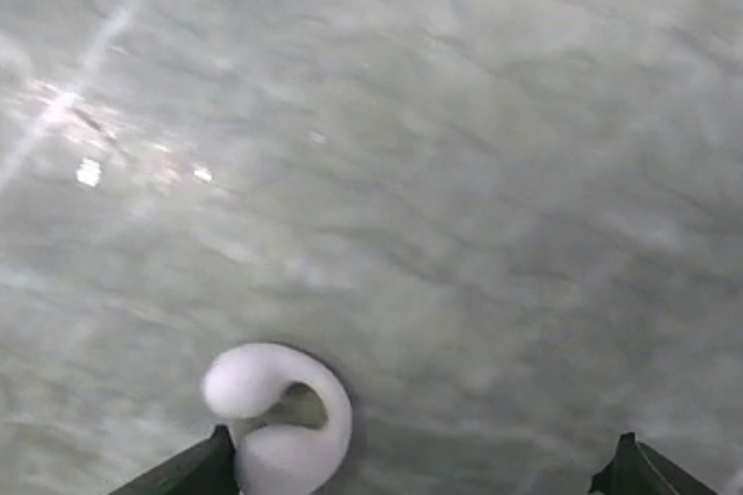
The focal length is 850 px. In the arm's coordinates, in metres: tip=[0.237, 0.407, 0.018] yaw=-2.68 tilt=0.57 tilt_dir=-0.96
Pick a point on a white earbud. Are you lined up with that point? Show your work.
White earbud: at (286, 463)
Spot straight below the gripper: (425, 451)
Gap right in the image ≈ -0.024 m
Gap up in the image ≈ -0.001 m
Image right, in the arm's axes = (cos(yaw), sin(yaw)) = (cos(-2.68), sin(-2.68)) = (-0.895, -0.445)
Image up, in the arm's axes = (-sin(yaw), cos(yaw)) = (0.445, -0.895)
Move = gap right × image right + gap up × image up = -0.024 × (-0.895, -0.445) + (-0.001) × (0.445, -0.895) = (0.021, 0.012) m
Target = tip + move = (0.237, 0.407) + (0.021, 0.012) = (0.258, 0.419) m
Distance to move = √(0.021² + 0.012²) = 0.024 m
Lined up (within 0.02 m)? 0.024 ≥ 0.02, so no
